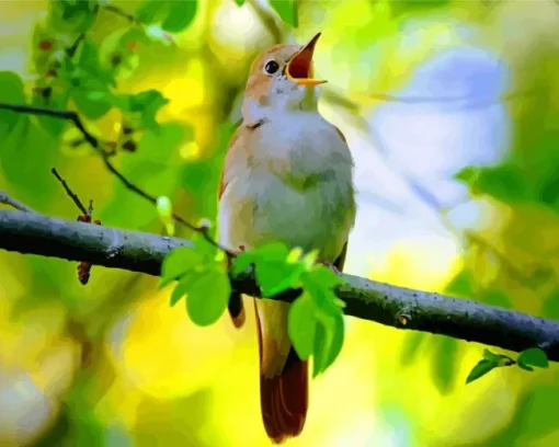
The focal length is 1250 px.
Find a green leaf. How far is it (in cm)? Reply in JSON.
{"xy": [327, 340], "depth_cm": 45.0}
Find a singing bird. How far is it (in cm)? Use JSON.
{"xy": [284, 207], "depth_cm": 52.9}
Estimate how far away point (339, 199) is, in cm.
53.6
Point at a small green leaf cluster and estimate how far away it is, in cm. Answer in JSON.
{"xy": [271, 282], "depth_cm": 42.2}
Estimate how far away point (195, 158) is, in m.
0.557
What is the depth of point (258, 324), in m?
0.558
